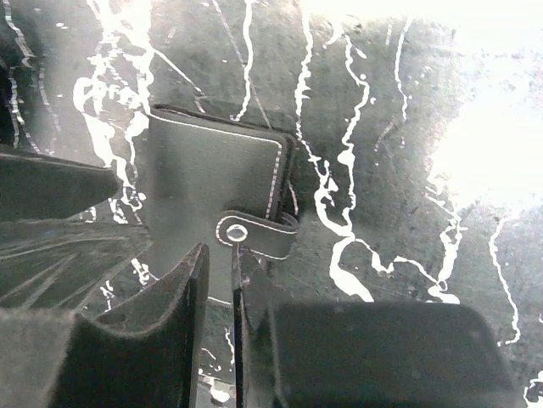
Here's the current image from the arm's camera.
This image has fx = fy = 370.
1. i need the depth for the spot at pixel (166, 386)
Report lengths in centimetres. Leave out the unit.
7
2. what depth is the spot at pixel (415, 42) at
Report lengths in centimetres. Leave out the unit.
15
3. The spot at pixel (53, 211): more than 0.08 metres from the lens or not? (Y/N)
Y
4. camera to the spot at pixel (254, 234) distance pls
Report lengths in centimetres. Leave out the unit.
19
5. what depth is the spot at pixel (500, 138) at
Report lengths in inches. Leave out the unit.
6
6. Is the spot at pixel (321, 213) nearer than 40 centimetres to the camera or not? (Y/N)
Y
